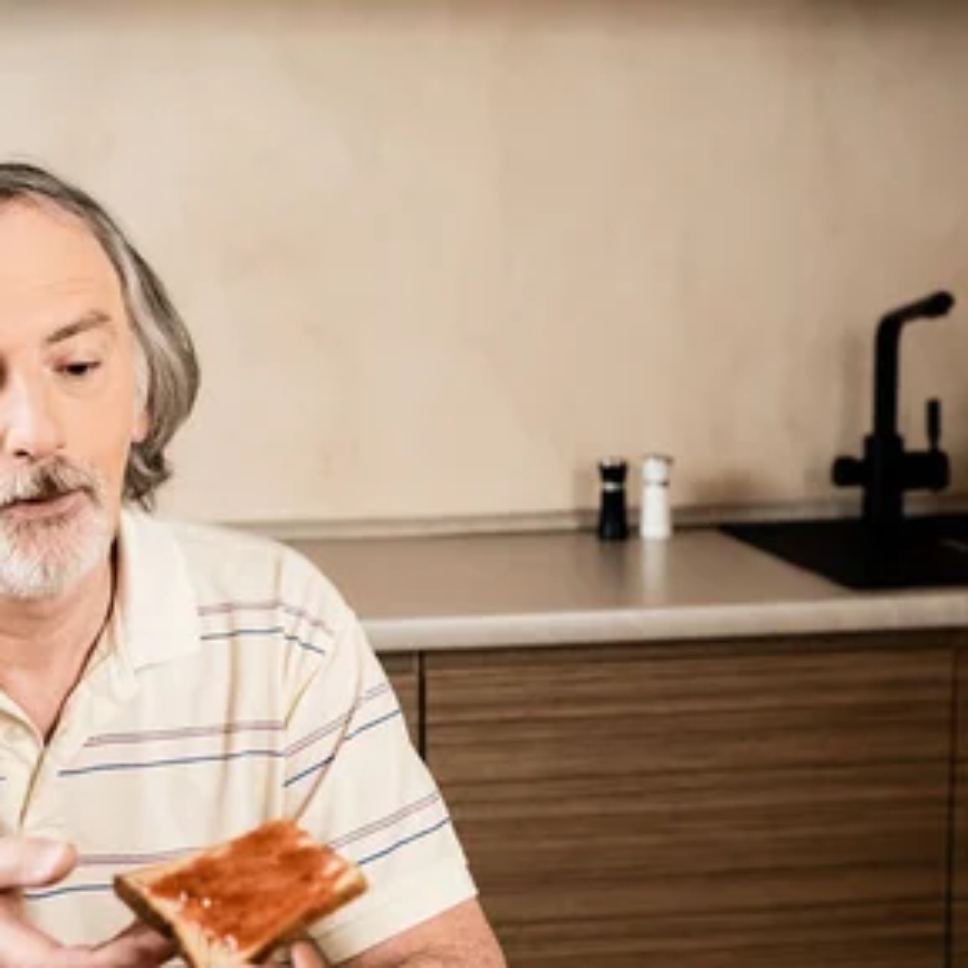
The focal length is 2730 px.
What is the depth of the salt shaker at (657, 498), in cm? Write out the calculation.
Endpoints: (655, 454), (655, 541)
Actual size ≈ 11.6 cm
Size in pixels = 541 - 454 = 87 px
Distance = focal length · actual size / size in pixels = 2730 · 11.6 / 87 = 364.0 cm
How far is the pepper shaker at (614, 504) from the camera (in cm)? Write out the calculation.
Endpoints: (612, 456), (612, 541)
Actual size ≈ 11.4 cm
Size in pixels = 541 - 456 = 85 px
Distance = focal length · actual size / size in pixels = 2730 · 11.4 / 85 = 366.1 cm
